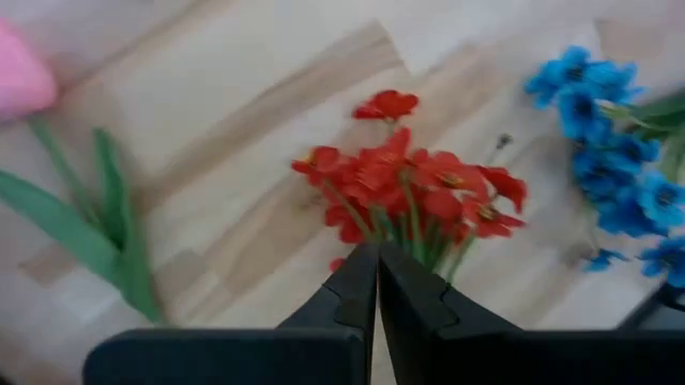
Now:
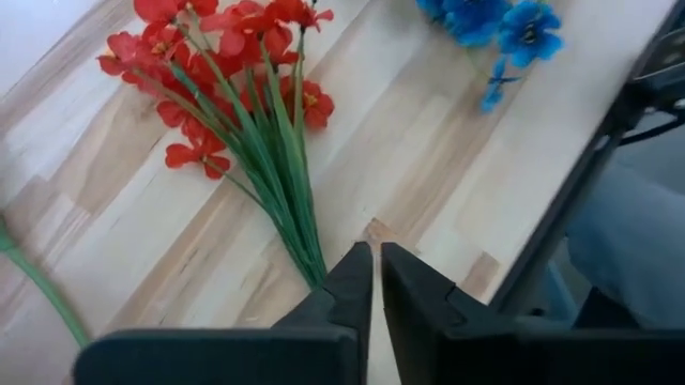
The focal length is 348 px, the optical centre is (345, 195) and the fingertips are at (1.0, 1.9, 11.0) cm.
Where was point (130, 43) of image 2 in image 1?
[335, 158]
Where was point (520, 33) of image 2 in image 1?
[663, 256]
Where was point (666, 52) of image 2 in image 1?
out of view
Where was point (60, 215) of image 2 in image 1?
[204, 290]
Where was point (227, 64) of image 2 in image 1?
[426, 215]
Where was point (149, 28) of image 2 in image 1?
[363, 157]
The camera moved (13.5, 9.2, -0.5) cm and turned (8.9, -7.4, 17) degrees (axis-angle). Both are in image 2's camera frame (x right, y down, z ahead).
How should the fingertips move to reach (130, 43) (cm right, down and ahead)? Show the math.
In image 1: (335, 158)
Lens distortion: small
Corrected for the turn = (335, 158) rotated by (-8.9, 7.4, -17) degrees = (377, 209)
Parallax in x = 377 - 130 = 247 px
Pixels from centre = 377 - 345 = 32 px
Depth = (focal length * move right - pixels from centre * move ahead) / parallax = (348 * 13.5 - 32 * (-0.5)) / 247 = (4698 - (-16)) / 247 = 4714 / 247 = 19.1 cm
Right of the camera: about -12.0 cm
Down from the camera: about -8.5 cm
From the fingertips = (right, down, depth) - fingertips = (-12.0, -8.5, 19.1) - (1.0, 1.9, 11.0) = (-13.0, -10.4, 8.1) cm
Would the fingertips close on that exact spot? no
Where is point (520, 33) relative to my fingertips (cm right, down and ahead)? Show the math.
In image 1: (663, 256)
Lens distortion: small
Corrected for the turn = (663, 256) rotated by (-8.9, 7.4, -17) degrees = (778, 205)
Parallax in x = 778 - 520 = 258 px
Pixels from centre = 778 - 345 = 433 px
Depth = (focal length * move right - pixels from centre * move ahead) / parallax = (348 * 13.5 - 433 * (-0.5)) / 258 = (4698 - (-216.5)) / 258 = 4914.5 / 258 = 19.0 cm
Right of the camera = (x - centre x) * depth / focal length = (520 - 345) * 19.0 / 348 = 9.6 cm
Down from the camera = (y - centre y) * depth / focal length = (33 - 195) * 19.0 / 348 = -8.8 cm
From the fingertips = (right, down, depth) - fingertips = (9.6, -8.8, 19.0) - (1.0, 1.9, 11.0) = (8.6, -10.7, 8.0) cm
Would the fingertips close on that exact spot? no
